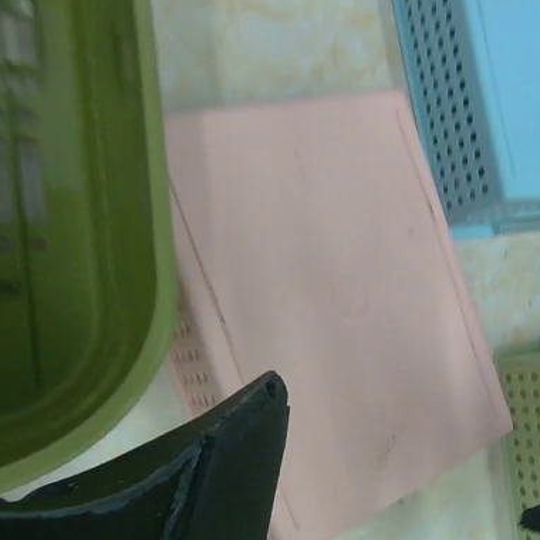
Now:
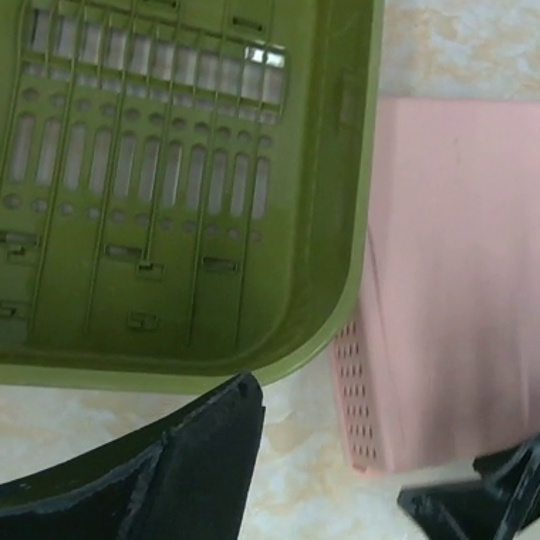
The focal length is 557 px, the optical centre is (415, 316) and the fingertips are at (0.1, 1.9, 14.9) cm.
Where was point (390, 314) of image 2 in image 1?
[236, 327]
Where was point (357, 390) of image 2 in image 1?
[206, 399]
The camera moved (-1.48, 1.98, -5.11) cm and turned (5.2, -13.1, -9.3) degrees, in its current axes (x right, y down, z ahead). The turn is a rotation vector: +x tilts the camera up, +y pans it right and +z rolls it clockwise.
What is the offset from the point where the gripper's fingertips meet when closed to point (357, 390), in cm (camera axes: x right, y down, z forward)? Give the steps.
Same point in image 1: (206, 399)
Lens distortion: small
With the camera's turn undone = (206, 399) rotated by (-5.2, 13.1, 9.3) degrees = (326, 421)
Shift in x = 326 - 357 = -31 px
Pixels from centre = 326 - 415 = -89 px
Depth = (focal length * move right - pixels from centre * move ahead) / shift = (557 * (-1.48) - (-89) * (-5.11)) / (-31) = (-824.36 - 454.79) / (-31) = -1279.15 / (-31) = 41.3 cm
Right of the camera = (x - centre x) * depth / focal length = (357 - 415) * 41.3 / 557 = -4.3 cm
Down from the camera = (y - centre y) * depth / focal length = (390 - 316) * 41.3 / 557 = 5.5 cm
Offset = (right, down, depth) - fingertips = (-4.3, 5.5, 41.3) - (0.1, 1.9, 14.9) = (-4.4, 3.6, 26.4) cm
If I closed now, would that point be between the fingertips? no
